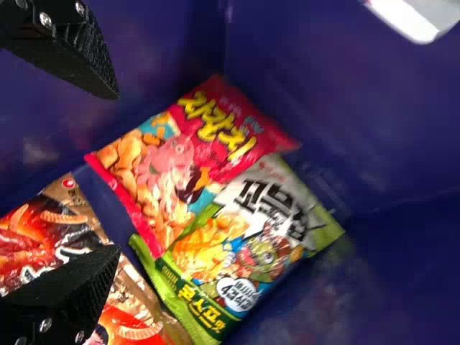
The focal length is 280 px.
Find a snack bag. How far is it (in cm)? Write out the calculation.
Pixel: (266, 223)
Opposite edges: (162, 299), (308, 190)
Size in pixels = sqrt((308 - 162)^2 + (299 - 190)^2) = 182 px
Actual size ≈ 23.1 cm
Depth = focal length * actual size / size in pixels = 280 * 23.1 / 182 = 35.5 cm
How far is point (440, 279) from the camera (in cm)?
19.5
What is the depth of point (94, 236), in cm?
34.4
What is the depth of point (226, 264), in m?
0.325
